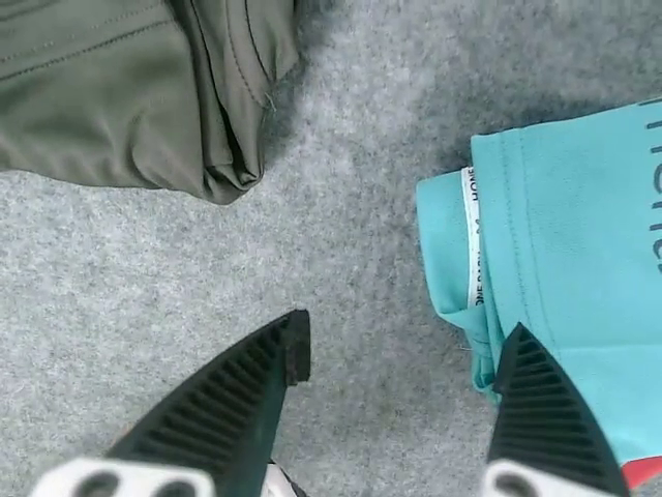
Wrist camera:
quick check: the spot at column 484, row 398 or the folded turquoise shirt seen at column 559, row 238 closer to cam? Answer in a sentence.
The folded turquoise shirt seen at column 559, row 238 is closest.
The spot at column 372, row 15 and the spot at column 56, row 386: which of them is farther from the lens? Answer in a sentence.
The spot at column 56, row 386 lies farther out.
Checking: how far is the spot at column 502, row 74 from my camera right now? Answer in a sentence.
The camera is 20.2 cm from the spot at column 502, row 74.
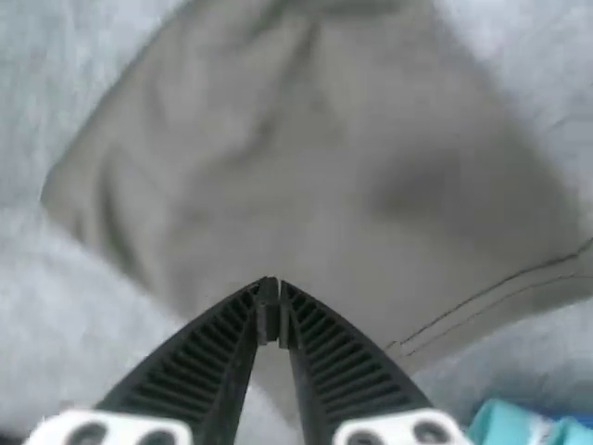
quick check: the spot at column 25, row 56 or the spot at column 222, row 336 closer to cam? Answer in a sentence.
The spot at column 222, row 336 is closest.
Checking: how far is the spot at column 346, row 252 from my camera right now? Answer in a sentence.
The camera is 19.6 cm from the spot at column 346, row 252.
